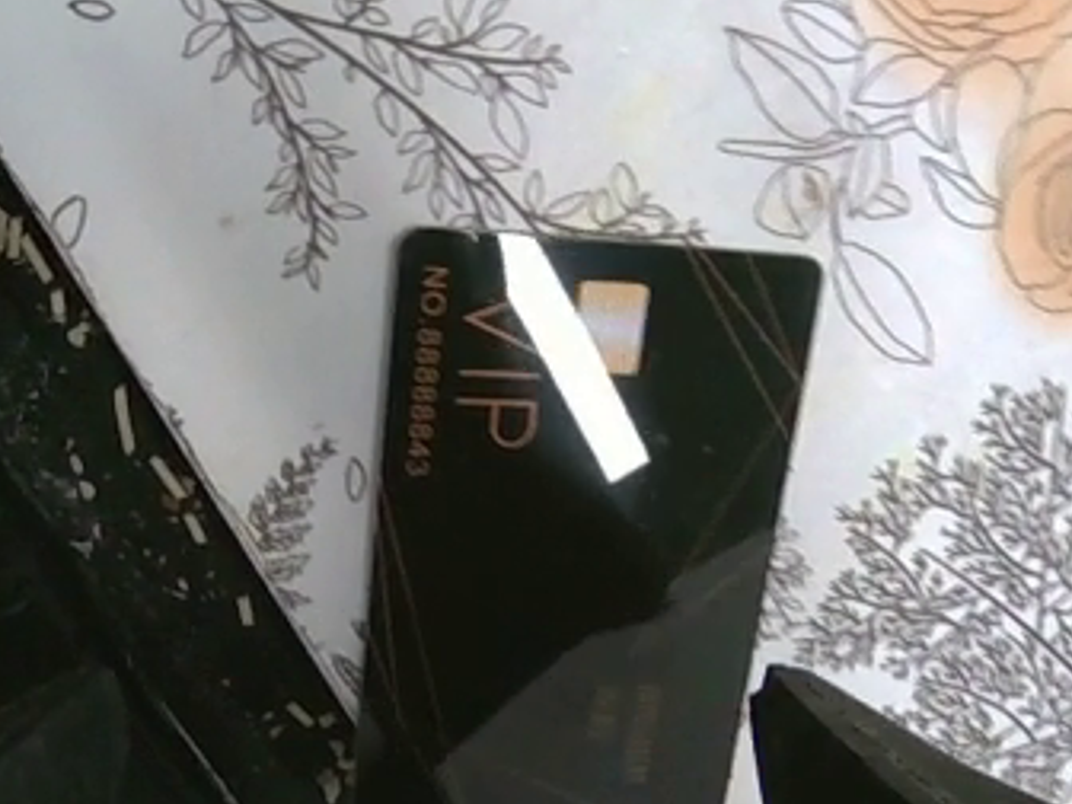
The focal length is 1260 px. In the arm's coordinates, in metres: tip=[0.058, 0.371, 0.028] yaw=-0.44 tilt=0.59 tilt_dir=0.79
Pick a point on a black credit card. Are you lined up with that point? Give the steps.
Black credit card: at (591, 394)
Going straight down, the gripper lands at: (417, 664)
Error right in the picture: about 0.022 m
Error up in the picture: about 0.033 m
Picture right, in the arm's axes = (cos(yaw), sin(yaw)) = (cos(-0.44), sin(-0.44)) = (0.905, -0.426)
Picture up, in the arm's axes = (-sin(yaw), cos(yaw)) = (0.426, 0.905)
Move = error right * picture right + error up * picture up = 0.022 * (0.905, -0.426) + 0.033 * (0.426, 0.905) = (0.034, 0.020) m
Goal = tip + move = (0.058, 0.371) + (0.034, 0.020) = (0.092, 0.391) m
Distance to move = sqrt(0.034^2 + 0.020^2) = 0.039 m
Lined up (within 0.02 m)? 0.039 >= 0.02, so no
